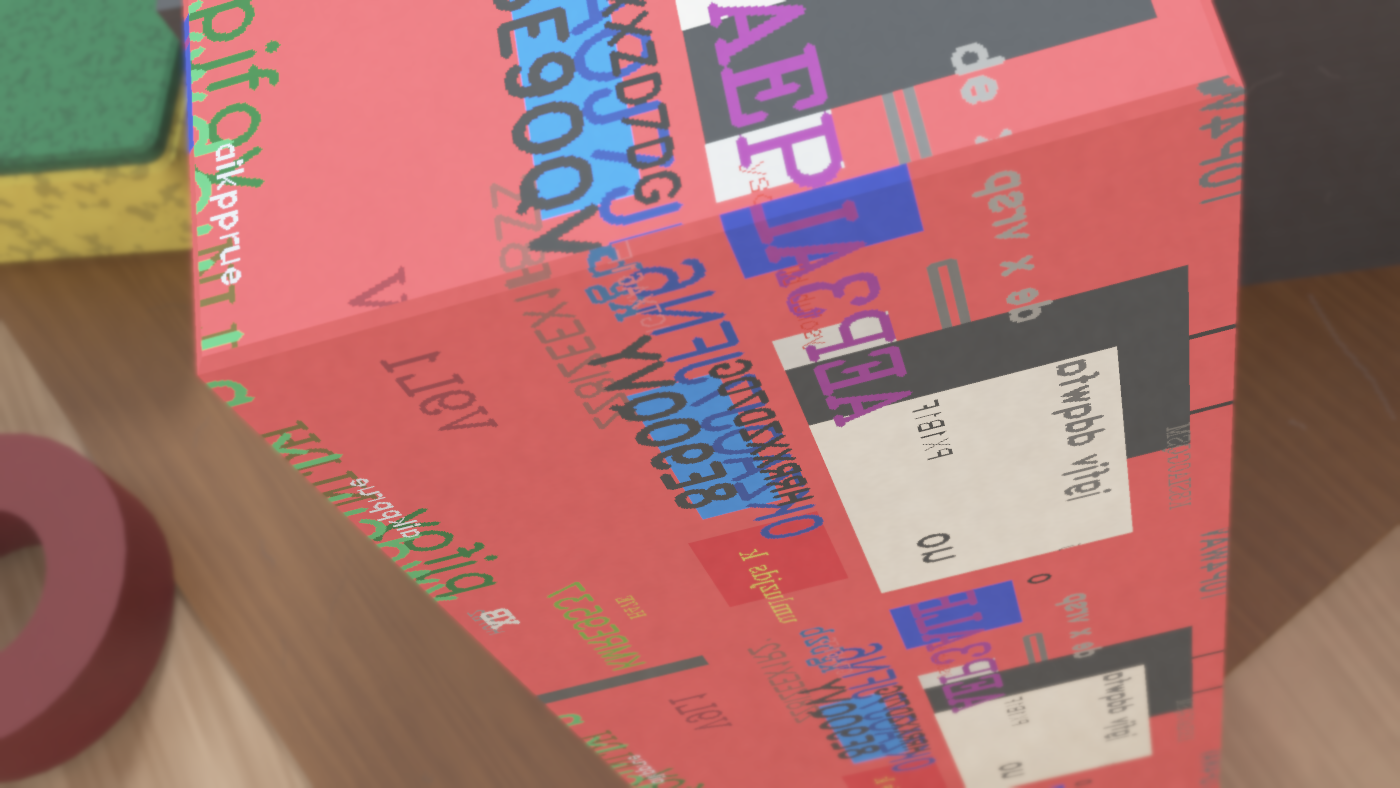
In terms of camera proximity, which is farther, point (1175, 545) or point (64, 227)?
point (64, 227)

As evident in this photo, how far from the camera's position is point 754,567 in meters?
0.17

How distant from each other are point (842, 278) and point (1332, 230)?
8.41 inches

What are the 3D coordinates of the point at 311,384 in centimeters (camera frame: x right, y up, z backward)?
(-2.7, 0.1, -12.7)

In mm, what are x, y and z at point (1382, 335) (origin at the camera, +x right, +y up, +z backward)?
(118, 10, -321)

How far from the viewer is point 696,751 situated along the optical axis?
21.1 centimetres

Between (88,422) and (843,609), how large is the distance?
24.2 cm

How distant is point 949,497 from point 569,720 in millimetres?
55

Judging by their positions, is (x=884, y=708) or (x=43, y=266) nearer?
(x=884, y=708)

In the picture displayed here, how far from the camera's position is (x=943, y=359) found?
139 millimetres

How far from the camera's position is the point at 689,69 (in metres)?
0.12

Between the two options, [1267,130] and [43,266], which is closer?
[1267,130]

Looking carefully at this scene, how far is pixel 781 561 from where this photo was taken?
0.548ft

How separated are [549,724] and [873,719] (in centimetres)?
12.5

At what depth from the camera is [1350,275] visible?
1.074 ft

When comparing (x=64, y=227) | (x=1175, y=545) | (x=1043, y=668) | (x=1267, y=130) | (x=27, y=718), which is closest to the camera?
(x=1175, y=545)

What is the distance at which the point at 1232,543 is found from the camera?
31.1cm

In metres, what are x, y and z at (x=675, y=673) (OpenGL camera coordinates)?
(-0.002, -0.028, -0.188)

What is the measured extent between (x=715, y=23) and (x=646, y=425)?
0.03 m

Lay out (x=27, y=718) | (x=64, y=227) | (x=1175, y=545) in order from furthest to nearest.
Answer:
1. (x=64, y=227)
2. (x=27, y=718)
3. (x=1175, y=545)

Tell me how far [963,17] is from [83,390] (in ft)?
0.98

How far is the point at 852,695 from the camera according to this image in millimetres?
203

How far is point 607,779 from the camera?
1.046 feet
